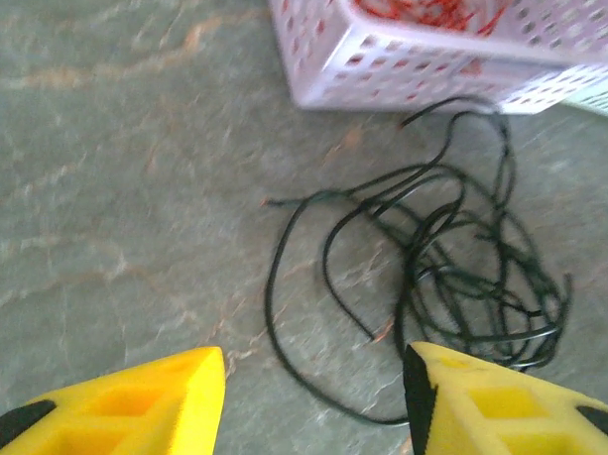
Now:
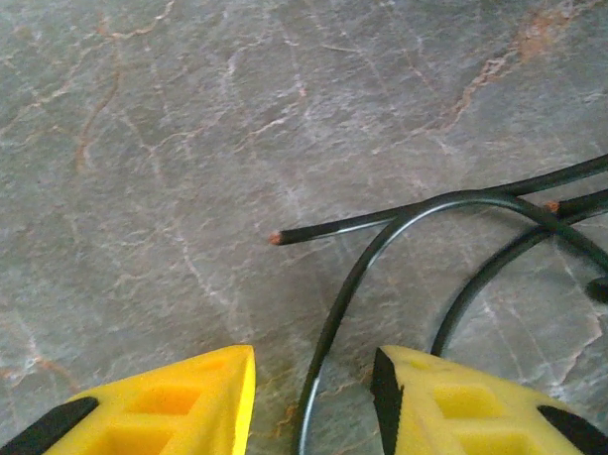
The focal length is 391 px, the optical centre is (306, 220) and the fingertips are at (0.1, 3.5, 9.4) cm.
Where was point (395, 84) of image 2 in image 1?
[299, 149]
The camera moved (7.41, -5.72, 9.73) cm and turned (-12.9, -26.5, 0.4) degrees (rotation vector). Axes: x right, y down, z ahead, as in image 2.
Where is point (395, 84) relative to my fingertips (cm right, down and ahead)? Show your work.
Match in image 1: (299, 149)
Lens distortion: small
With the camera's turn undone = (299, 149) rotated by (12.9, 26.5, -0.4) degrees = (499, 36)
Disparity in x = 499 - 395 = 104 px
Pixels from centre = 499 - 306 = 193 px
Depth = (focal length * move right - pixels from centre * move ahead) / disparity = (391 * 7.41 - 193 * 9.73) / 104 = (2897.31 - 1877.89) / 104 = 1019.42 / 104 = 9.8 cm
Right of the camera = (x - centre x) * depth / focal length = (395 - 306) * 9.8 / 391 = 2.2 cm
Down from the camera = (y - centre y) * depth / focal length = (84 - 220) * 9.8 / 391 = -3.4 cm
Offset = (right, down, depth) - fingertips = (2.2, -3.4, 9.8) - (0.1, 3.5, 9.4) = (2.1, -6.9, 0.4) cm
Would closing now pinch that exact spot? no
